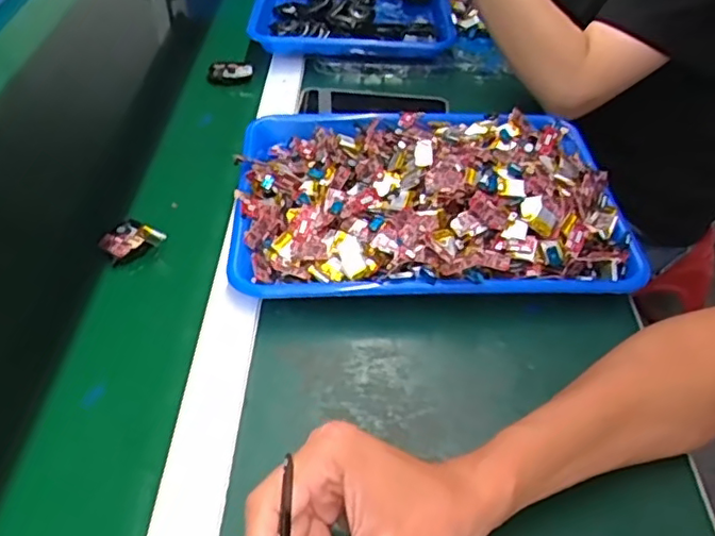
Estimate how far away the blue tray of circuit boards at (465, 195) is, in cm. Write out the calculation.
Opposite edges: (228, 253), (644, 253)
True size ≈ 36.8 cm
Size in pixels = 644 − 228 = 416 px
Focal length ≈ 650 px
Distance from the camera = focal length × true size ÷ size in pixels = 650 × 36.8 ÷ 416 = 57.5 cm
